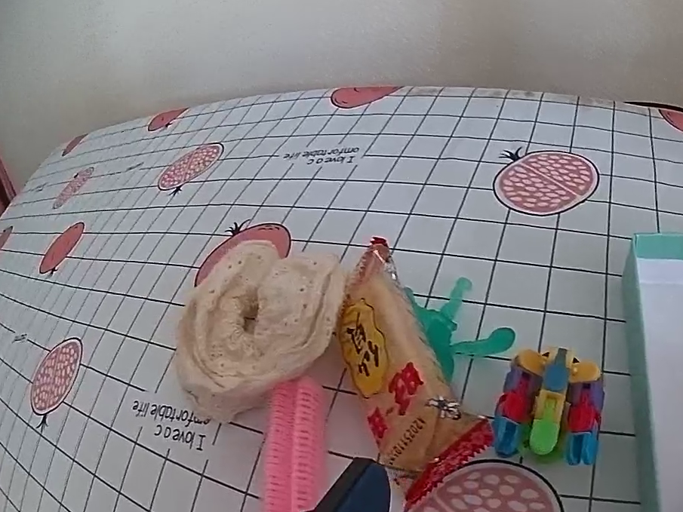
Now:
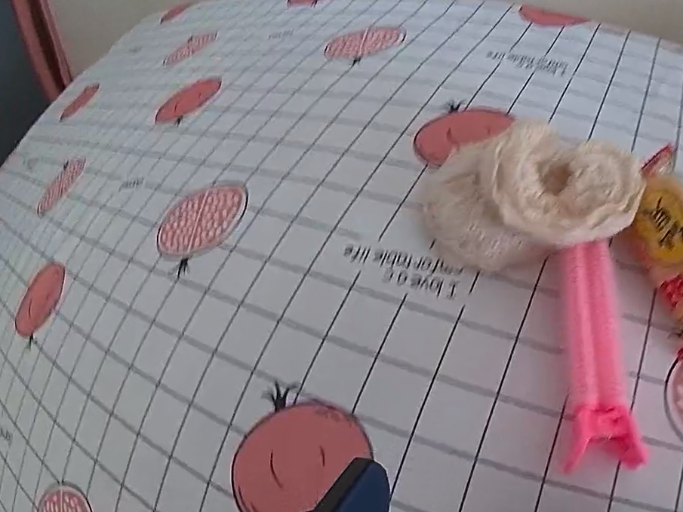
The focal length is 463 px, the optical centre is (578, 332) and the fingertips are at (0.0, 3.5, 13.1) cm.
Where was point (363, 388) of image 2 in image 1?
out of view
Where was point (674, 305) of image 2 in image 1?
[380, 446]
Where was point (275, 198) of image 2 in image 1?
[98, 352]
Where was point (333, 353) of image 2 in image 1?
[124, 507]
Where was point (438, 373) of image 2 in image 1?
out of view
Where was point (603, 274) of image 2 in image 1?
[295, 419]
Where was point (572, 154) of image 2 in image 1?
[261, 281]
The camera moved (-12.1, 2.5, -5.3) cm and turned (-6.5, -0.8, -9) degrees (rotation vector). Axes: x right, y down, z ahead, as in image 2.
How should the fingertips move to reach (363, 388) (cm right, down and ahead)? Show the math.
Match in image 1: out of view, so can't triangulate
Depth by eye ≈ 19.0 cm
Right of the camera ≈ -9.6 cm
Down from the camera ≈ 2.5 cm
Offset = (right, down, depth) − fingertips = (-9.6, 2.5, 19.0) − (0.0, 3.5, 13.1) = (-9.6, -1.0, 5.9) cm
Would closing now pinch that exact spot? no
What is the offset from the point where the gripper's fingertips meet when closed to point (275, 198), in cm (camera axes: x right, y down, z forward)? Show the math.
Match in image 1: (98, 352)
Lens distortion: too large to triangulate
Depth by eye ≈ 22.7 cm
Right of the camera ≈ -18.3 cm
Down from the camera ≈ -8.1 cm
Offset = (right, down, depth) − fingertips = (-18.3, -8.1, 22.7) − (0.0, 3.5, 13.1) = (-18.3, -11.6, 9.6) cm
Would closing now pinch that exact spot? no
